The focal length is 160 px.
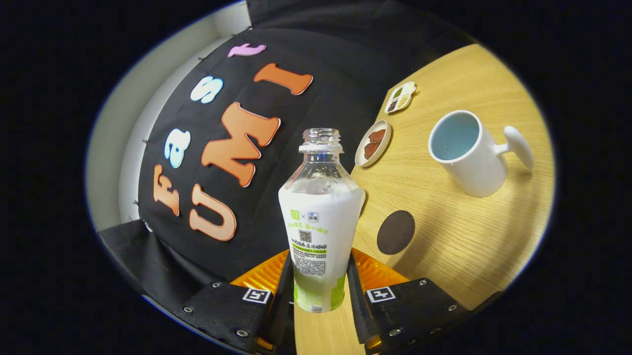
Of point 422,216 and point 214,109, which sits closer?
point 422,216

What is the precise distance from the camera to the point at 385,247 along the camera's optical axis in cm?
26.8

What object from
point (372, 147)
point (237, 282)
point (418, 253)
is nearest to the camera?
point (237, 282)

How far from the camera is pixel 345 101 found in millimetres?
660

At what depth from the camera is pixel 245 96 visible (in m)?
0.604

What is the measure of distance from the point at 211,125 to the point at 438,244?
0.917 meters

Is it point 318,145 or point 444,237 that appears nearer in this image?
point 318,145

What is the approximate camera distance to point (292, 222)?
0.100 m

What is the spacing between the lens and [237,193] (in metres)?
0.639

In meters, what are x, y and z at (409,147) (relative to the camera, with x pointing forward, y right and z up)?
(0.369, 0.233, 0.110)

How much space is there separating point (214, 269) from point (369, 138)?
3.785 ft

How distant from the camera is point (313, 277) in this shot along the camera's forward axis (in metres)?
0.106

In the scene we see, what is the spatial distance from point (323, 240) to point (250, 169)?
2.033 feet

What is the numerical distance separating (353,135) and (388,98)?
308 mm

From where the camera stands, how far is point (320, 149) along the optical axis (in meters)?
0.101

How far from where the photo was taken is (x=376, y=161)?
0.501 meters

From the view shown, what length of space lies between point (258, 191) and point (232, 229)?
263 mm

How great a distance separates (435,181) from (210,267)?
112.0 centimetres

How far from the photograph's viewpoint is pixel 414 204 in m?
0.264

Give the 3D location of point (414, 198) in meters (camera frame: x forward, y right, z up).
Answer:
(0.272, 0.181, -0.033)

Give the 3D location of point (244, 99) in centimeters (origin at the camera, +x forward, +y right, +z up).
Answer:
(60.5, -35.6, 45.5)

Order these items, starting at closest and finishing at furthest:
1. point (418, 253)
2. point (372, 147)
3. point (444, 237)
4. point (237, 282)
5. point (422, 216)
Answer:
1. point (237, 282)
2. point (444, 237)
3. point (418, 253)
4. point (422, 216)
5. point (372, 147)

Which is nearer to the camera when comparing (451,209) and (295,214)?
(295,214)
